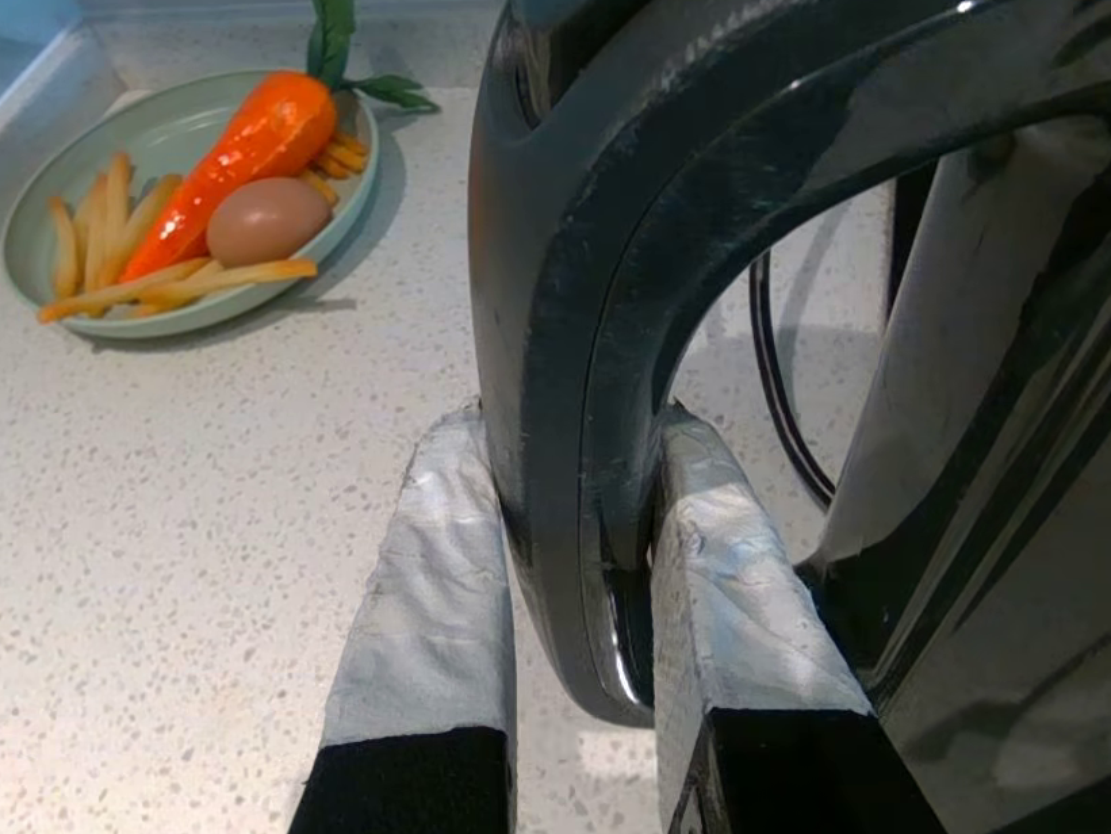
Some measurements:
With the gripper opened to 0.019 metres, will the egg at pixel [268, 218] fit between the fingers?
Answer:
no
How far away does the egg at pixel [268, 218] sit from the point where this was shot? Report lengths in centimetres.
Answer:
39.7 centimetres
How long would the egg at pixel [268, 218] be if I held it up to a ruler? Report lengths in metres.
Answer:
0.056 metres
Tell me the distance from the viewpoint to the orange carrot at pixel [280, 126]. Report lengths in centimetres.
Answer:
43.1 centimetres
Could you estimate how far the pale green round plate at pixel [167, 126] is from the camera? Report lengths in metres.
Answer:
0.496 metres
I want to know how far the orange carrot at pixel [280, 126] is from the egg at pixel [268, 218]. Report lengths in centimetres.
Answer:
6.6 centimetres
